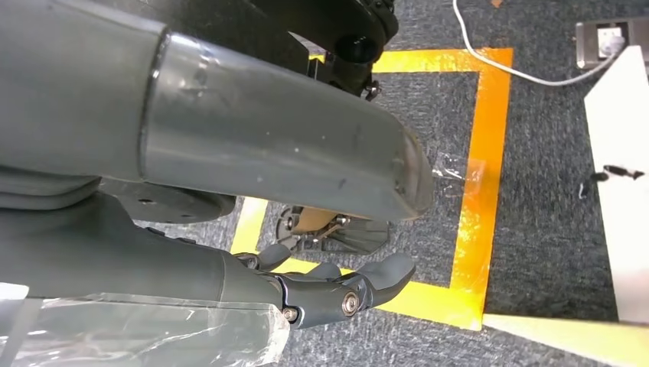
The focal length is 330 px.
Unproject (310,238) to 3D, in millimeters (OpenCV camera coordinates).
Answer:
(-28, 111, 724)

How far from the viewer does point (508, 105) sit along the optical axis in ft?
2.36

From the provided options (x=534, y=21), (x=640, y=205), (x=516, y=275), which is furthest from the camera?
(x=534, y=21)

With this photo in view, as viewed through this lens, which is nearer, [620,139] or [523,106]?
[620,139]

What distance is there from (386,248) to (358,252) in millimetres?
59

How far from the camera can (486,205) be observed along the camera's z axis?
66.6 cm

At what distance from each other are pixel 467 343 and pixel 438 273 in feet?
0.43

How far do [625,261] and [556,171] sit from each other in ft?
0.64

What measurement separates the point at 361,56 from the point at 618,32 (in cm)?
66.6

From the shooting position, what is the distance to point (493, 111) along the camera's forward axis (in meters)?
0.72

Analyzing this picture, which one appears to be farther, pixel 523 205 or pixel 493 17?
pixel 493 17

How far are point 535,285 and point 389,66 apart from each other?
59.2cm

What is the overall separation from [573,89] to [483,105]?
17.7 centimetres

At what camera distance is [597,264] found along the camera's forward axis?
0.58 m

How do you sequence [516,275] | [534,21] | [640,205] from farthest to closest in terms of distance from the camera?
[534,21] → [516,275] → [640,205]

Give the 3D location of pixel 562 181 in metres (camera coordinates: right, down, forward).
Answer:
(0.469, -0.012, 0.638)

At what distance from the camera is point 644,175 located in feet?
1.55

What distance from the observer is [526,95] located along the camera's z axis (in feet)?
2.34

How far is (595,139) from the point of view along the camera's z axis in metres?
0.63

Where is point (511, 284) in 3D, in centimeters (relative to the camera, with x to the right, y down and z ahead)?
(35.1, 17.9, 60.8)

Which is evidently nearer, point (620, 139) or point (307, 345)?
point (620, 139)

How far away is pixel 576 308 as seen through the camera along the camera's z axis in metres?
0.57

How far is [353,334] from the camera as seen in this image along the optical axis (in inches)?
26.15
